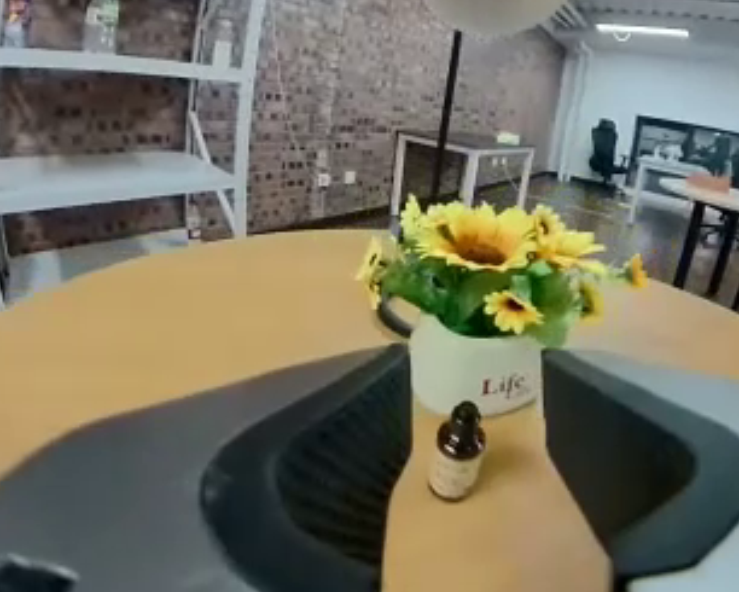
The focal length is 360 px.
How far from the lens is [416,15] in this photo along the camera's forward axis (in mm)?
2317

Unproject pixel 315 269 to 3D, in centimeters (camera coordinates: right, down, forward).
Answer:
(-7.8, -3.6, 54.6)

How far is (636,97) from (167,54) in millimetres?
5441

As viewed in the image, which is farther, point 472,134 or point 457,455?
point 472,134

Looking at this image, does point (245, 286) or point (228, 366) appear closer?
point (228, 366)

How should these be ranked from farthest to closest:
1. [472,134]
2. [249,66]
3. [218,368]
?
[472,134], [249,66], [218,368]

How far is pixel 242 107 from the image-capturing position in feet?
4.362

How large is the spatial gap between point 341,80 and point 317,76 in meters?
0.200

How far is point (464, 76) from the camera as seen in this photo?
3.011m

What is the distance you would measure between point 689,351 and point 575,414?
1.450ft

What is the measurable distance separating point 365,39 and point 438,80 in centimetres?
94.0

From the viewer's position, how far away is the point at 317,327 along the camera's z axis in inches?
16.80

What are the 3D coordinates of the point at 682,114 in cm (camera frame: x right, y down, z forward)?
(416.7, -217.6, 331.0)

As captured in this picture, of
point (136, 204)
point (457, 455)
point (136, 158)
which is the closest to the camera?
point (457, 455)

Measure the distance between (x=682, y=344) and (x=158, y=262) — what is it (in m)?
0.708

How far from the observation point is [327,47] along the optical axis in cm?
202.0

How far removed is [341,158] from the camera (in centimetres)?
251.7

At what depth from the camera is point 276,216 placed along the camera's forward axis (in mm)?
2391

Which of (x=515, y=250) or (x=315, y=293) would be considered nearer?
(x=515, y=250)

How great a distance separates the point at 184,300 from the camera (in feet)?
1.459

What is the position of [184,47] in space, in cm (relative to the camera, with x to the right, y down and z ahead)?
(-101.0, -114.2, 153.7)

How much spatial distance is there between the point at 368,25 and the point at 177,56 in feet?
4.350

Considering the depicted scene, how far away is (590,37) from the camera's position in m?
3.632
